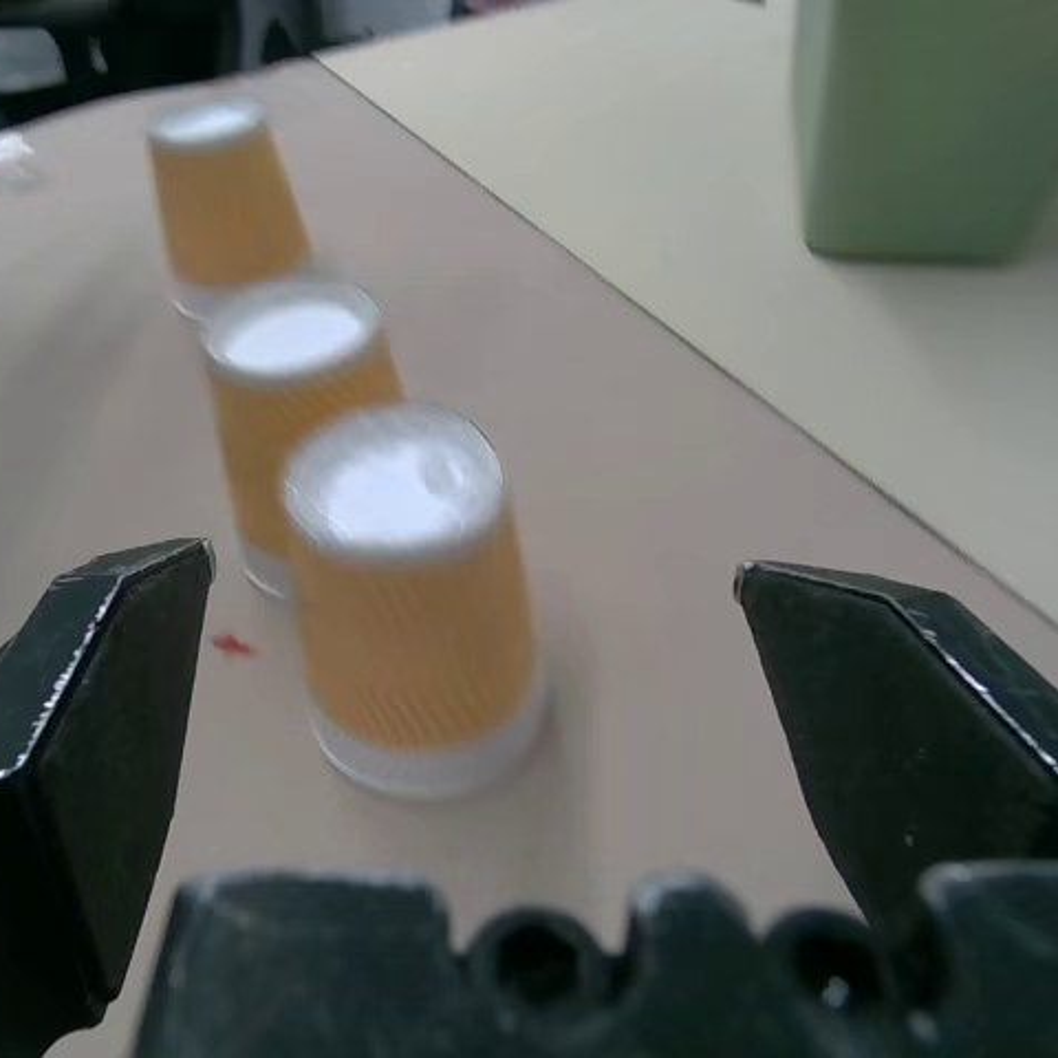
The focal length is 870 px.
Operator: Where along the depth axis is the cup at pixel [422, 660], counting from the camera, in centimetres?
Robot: 20.2 centimetres
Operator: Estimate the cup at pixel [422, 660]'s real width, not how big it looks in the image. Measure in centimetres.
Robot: 5.7 centimetres
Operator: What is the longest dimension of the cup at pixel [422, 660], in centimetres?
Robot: 10.4 centimetres
